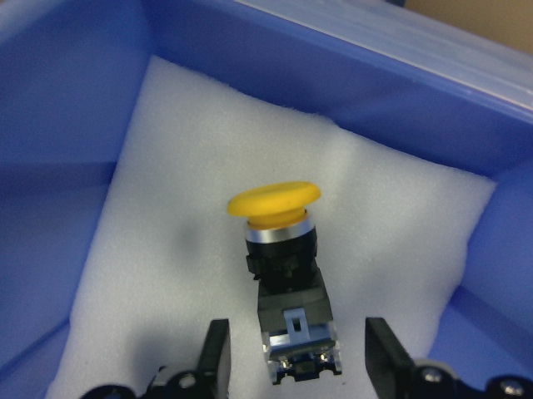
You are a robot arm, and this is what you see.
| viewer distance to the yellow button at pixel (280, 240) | 15 cm |
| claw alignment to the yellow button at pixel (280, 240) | Left: 1 cm, up: 4 cm |
